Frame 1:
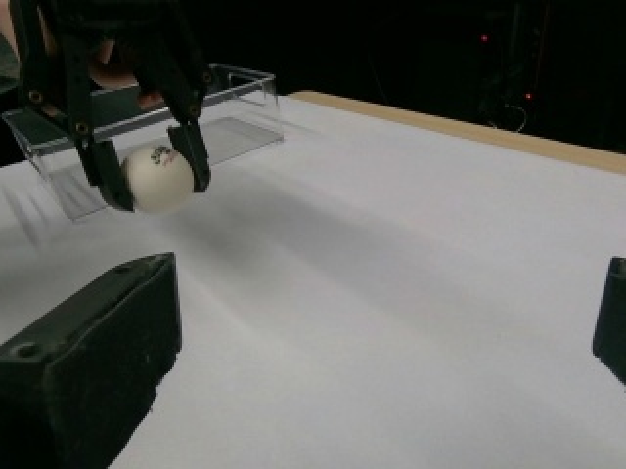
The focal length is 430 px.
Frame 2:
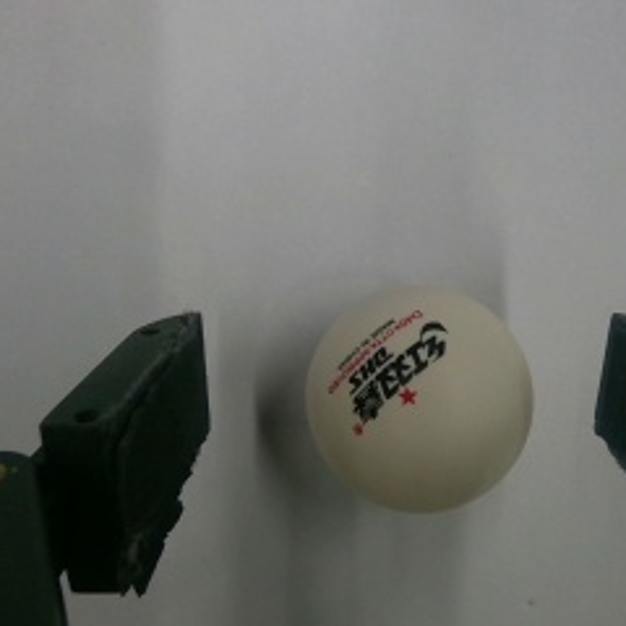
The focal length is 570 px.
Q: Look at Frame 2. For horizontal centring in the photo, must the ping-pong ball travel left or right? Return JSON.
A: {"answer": "left"}
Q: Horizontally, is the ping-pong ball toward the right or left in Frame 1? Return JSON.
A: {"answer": "left"}
